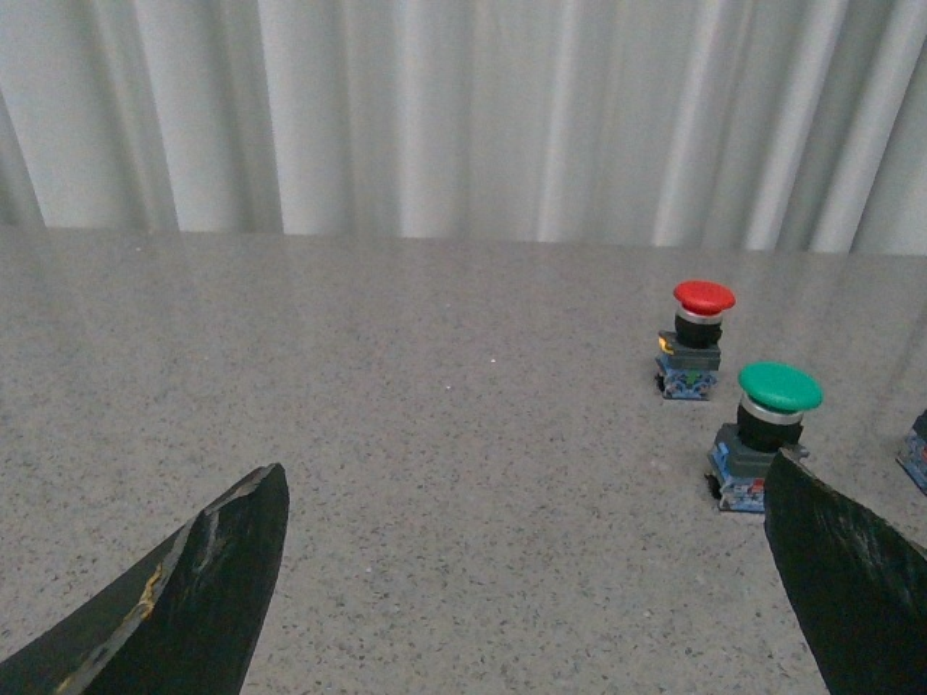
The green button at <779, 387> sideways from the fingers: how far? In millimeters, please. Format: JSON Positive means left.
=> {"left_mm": -142}
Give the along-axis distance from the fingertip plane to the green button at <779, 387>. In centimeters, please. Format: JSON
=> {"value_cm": 15.1}
